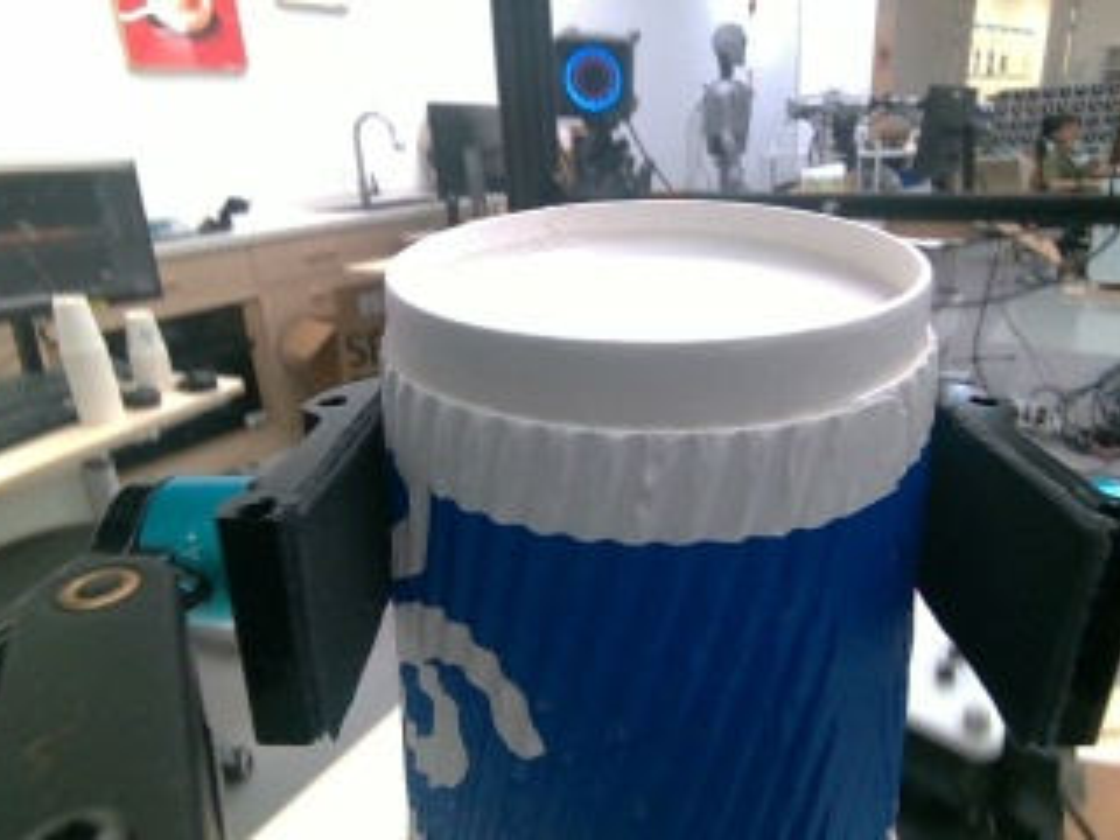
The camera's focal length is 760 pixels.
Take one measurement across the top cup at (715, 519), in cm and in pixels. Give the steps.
Physical size ≈ 5.7 cm
Opposite edges: (397, 519), (918, 519)
Apparent size = 918 - 397 = 521 px
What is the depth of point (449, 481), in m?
0.076
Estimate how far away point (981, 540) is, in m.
0.083
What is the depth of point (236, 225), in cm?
279.6
